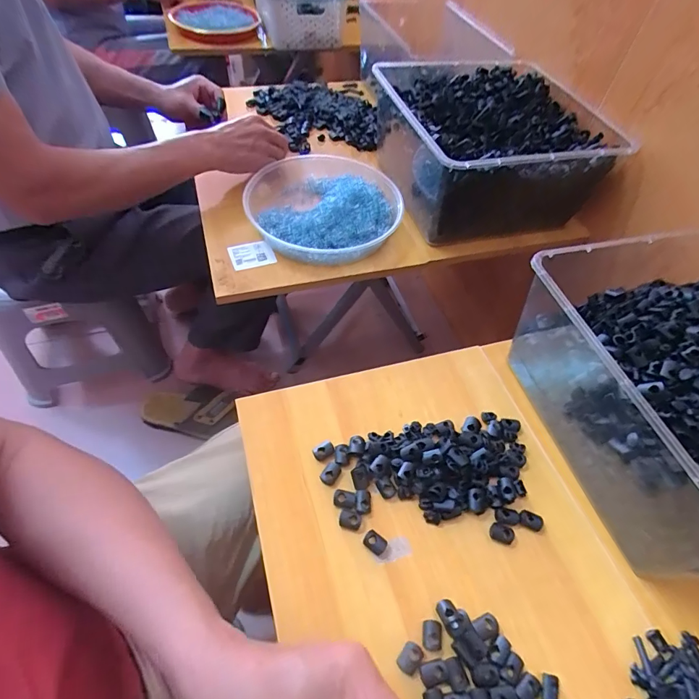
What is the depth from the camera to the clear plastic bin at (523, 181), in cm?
66.3
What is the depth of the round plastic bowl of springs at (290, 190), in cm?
61.8
